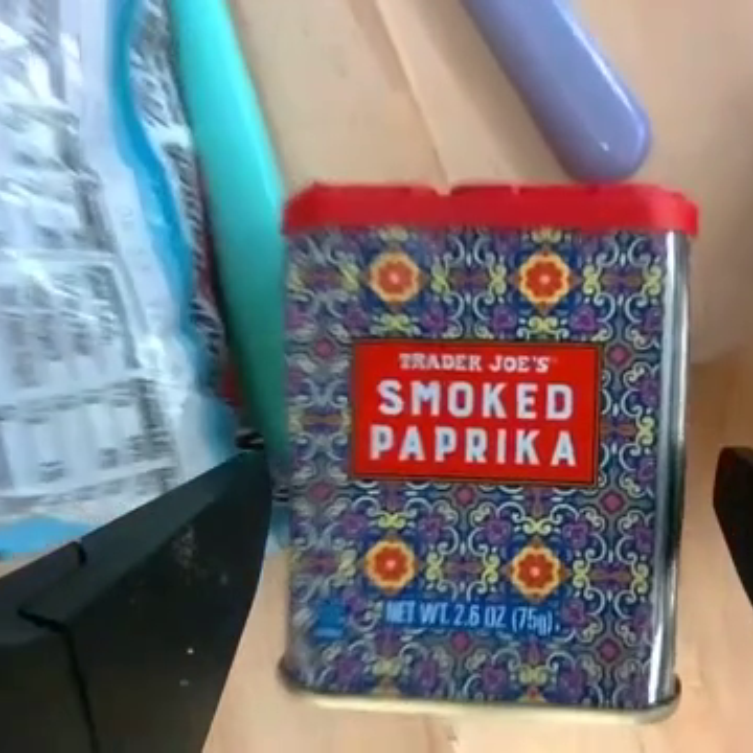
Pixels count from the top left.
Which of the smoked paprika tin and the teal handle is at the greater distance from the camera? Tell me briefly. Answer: That's the teal handle.
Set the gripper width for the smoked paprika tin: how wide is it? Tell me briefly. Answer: About 6 centimeters across.
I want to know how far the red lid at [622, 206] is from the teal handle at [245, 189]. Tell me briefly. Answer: About 8 centimeters.
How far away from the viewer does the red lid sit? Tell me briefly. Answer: Around 10 centimeters.
